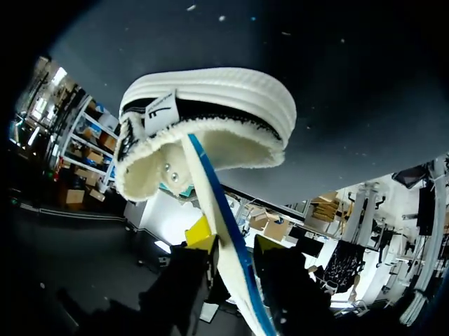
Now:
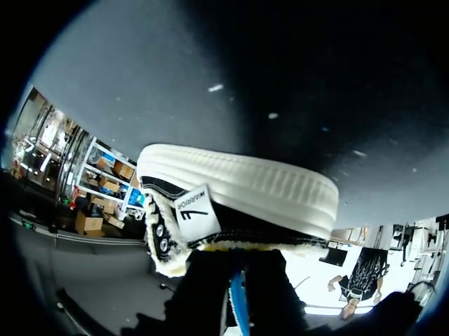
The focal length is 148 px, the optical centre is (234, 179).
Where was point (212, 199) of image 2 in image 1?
[176, 97]
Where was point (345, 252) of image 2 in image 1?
[321, 244]
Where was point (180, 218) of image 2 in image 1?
[147, 119]
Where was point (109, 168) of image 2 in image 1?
[95, 139]
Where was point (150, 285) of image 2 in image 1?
[127, 263]
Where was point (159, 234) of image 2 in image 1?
[125, 143]
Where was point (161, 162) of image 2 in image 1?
[144, 86]
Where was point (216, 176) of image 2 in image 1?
[183, 83]
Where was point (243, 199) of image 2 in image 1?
[202, 91]
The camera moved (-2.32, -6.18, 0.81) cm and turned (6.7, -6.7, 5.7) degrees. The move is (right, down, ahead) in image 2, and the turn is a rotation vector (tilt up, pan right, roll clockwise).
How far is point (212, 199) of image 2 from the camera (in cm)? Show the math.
Same point in image 1: (176, 97)
Lens distortion: too large to triangulate
Depth by eye ~ 9.9 cm
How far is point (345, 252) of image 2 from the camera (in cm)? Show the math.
Same point in image 1: (321, 244)
Lens distortion: too large to triangulate
Depth by eye ~ 193.9 cm
